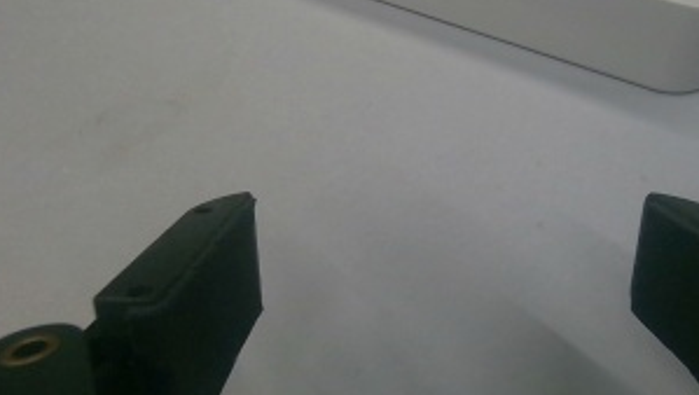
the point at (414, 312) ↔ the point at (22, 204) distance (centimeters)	11.7
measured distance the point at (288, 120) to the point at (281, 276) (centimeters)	5.7
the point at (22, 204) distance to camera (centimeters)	15.3
